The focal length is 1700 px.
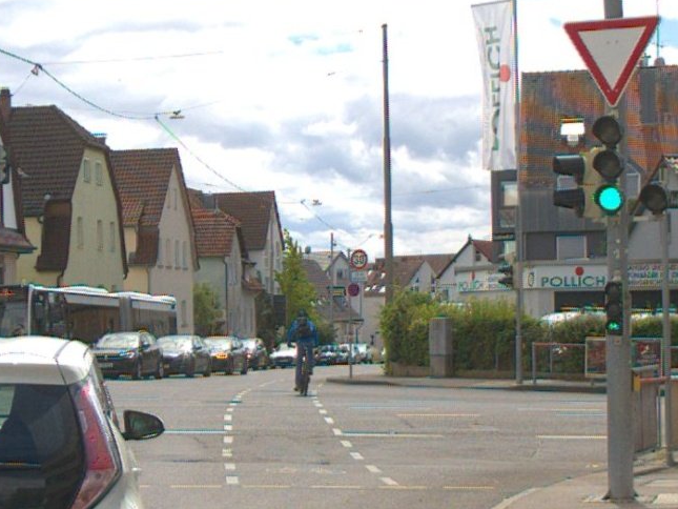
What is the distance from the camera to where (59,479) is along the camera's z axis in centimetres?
636

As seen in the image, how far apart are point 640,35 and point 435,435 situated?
10.7m

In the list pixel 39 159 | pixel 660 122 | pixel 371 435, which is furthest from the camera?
pixel 660 122

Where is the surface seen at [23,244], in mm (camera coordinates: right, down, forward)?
(-12468, -408, 66342)

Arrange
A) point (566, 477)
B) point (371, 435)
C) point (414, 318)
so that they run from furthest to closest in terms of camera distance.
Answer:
point (414, 318) > point (371, 435) > point (566, 477)

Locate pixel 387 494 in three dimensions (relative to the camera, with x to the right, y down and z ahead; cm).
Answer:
(45, 216, 1610)

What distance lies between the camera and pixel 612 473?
1845 cm

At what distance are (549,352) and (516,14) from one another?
12.9 metres

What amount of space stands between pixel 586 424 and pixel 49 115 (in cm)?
5333

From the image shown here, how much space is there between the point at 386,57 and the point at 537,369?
56.9 ft

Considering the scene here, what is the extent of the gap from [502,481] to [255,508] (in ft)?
13.7

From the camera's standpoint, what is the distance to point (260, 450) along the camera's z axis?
71.5ft

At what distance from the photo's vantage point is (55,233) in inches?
2880

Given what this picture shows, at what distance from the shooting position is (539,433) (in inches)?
1020

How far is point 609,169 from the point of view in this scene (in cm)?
8017

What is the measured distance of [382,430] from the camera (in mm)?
25508

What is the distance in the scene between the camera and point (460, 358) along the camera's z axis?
47.5 m

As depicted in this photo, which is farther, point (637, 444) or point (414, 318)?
point (414, 318)

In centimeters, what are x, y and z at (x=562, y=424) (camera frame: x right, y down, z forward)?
(358, 261, 2779)

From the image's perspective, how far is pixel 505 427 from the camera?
26.8m

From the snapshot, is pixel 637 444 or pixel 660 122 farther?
pixel 660 122

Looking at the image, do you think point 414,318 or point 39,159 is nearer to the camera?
point 414,318

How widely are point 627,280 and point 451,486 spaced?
3783 cm
